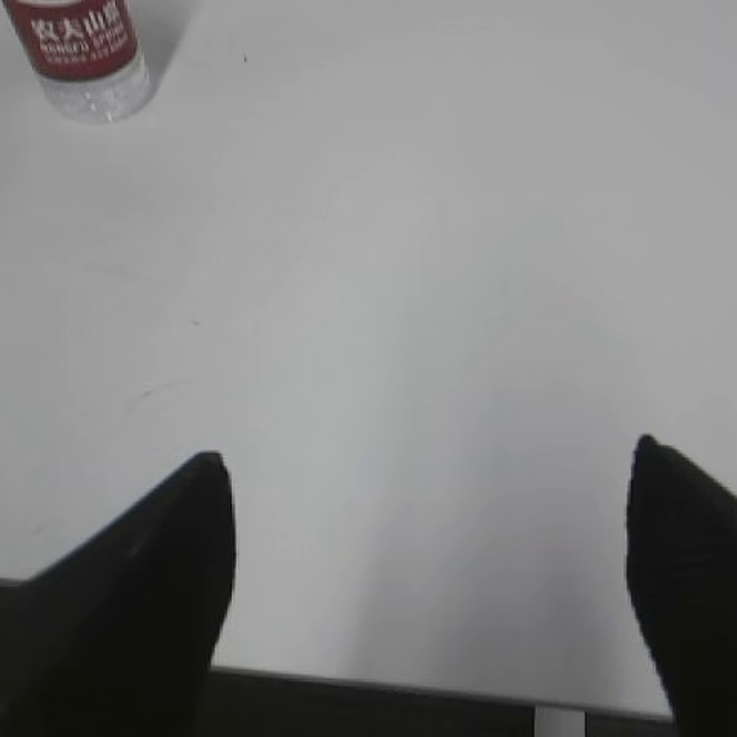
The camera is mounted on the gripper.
Input: Is the gripper going to be short of the bottle at x=85, y=52 even after moving 0.7 metres in the direction it points? Return a boolean.
Output: false
Input: What is the up/down distance the TCP must travel in the tool frame to align with the bottle at x=85, y=52 in m?
Output: 0.044 metres up
Input: How far is the bottle at x=85, y=52 laterally from where the fingertips are in m?
Output: 0.189 metres to the left
